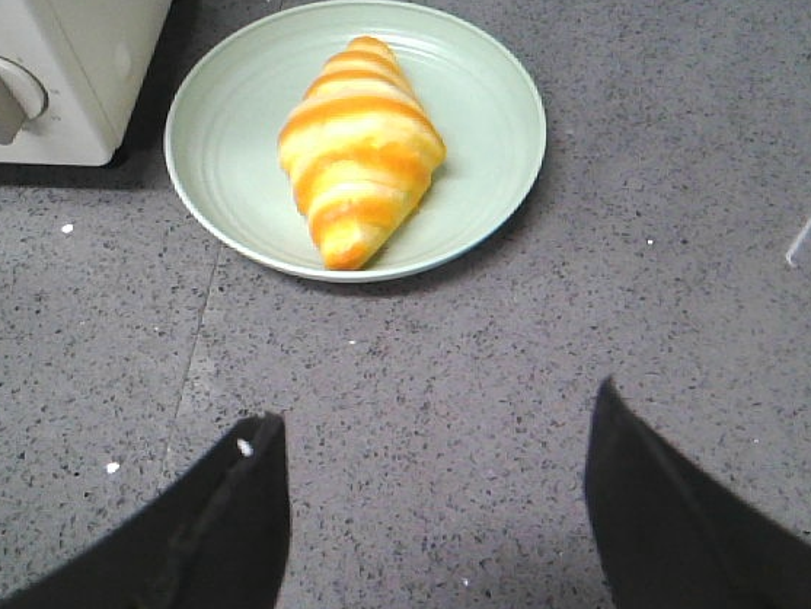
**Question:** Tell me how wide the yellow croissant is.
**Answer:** 7 cm

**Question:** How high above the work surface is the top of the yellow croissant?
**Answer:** 6 cm

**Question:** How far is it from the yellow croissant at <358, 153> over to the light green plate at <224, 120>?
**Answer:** 10 cm

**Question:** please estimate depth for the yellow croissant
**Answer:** 34 cm

